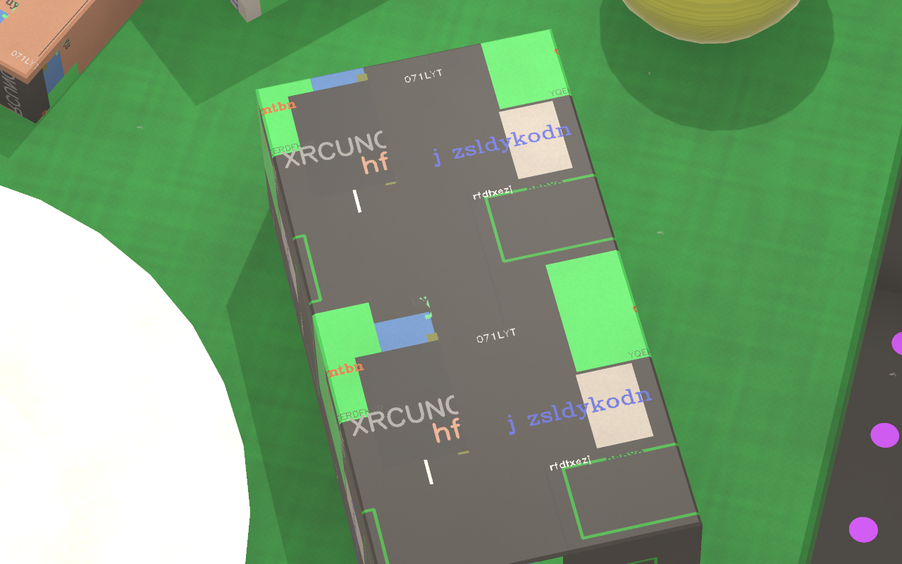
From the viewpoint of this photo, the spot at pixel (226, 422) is 1090 mm away.
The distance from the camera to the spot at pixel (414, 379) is 1045 mm.
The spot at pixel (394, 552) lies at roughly 1017 mm from the camera.
